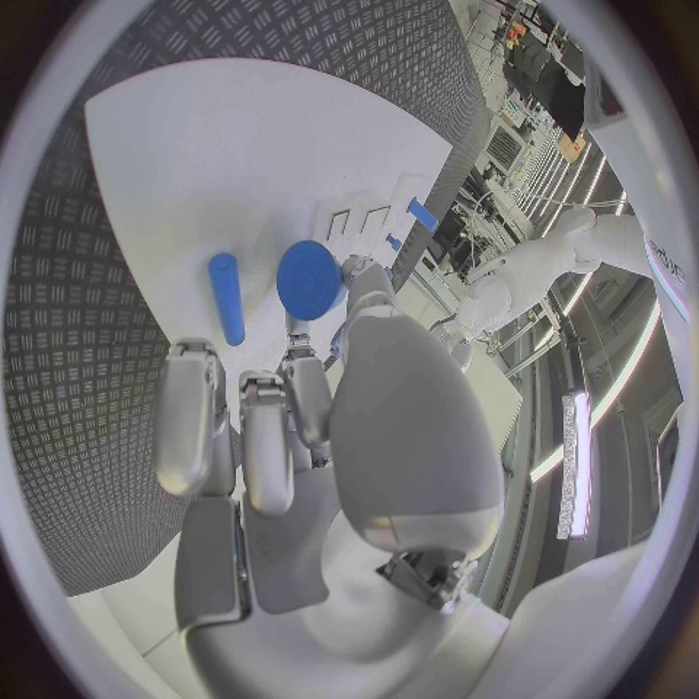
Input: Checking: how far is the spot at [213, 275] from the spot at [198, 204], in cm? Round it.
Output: 3
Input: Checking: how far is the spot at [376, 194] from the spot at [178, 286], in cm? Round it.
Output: 17
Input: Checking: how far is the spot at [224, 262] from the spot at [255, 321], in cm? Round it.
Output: 7
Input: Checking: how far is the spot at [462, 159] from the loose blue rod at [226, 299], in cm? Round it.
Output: 49
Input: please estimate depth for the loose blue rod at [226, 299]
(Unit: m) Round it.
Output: 0.09
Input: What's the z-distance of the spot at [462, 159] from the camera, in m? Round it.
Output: 0.30
